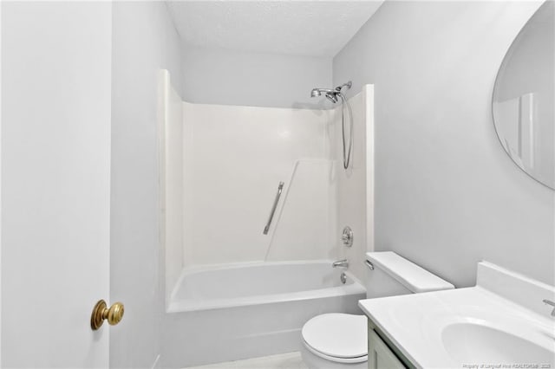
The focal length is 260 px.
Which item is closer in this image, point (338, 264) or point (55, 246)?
point (55, 246)

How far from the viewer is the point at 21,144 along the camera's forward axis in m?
0.39

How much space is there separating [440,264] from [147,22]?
6.51ft

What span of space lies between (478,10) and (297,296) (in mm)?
1828

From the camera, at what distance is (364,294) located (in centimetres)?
190

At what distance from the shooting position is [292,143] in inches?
102

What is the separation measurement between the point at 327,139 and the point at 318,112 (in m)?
0.29

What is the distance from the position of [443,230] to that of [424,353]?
0.78 meters

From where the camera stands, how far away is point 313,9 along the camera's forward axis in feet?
6.07

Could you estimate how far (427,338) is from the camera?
2.40ft

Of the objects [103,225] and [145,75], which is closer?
[103,225]

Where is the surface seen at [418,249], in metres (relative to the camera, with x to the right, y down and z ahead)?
(0.78, 0.36, 1.44)

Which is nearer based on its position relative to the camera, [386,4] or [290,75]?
[386,4]

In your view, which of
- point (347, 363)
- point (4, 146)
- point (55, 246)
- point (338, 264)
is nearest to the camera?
point (4, 146)

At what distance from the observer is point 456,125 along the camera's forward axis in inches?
47.6

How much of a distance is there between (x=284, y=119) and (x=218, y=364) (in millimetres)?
2087

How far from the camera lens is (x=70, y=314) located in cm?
51

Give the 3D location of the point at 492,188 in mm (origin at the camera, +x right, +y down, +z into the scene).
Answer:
(863, 16, 1036)

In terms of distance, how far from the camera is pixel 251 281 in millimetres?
2438

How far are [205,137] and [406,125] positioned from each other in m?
1.69

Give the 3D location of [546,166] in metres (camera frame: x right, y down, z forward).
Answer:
(0.87, -0.06, 0.84)

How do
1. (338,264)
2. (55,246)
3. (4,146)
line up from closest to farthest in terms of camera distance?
(4,146) → (55,246) → (338,264)

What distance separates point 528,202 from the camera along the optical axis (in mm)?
907
